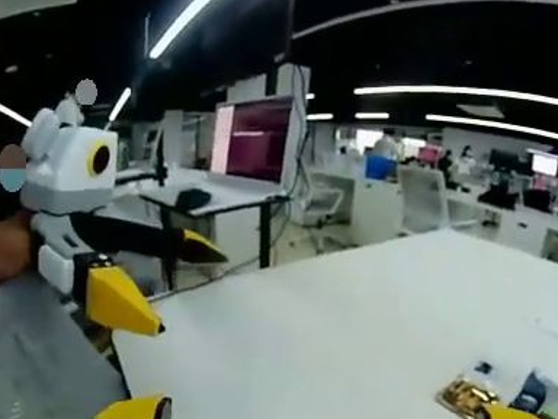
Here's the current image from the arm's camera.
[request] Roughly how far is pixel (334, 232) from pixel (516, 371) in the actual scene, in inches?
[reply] 115.8 in.
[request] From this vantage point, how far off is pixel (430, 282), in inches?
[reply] 22.1 in.
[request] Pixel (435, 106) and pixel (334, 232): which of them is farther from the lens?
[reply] Pixel (435, 106).
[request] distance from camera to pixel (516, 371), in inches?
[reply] 10.5 in.
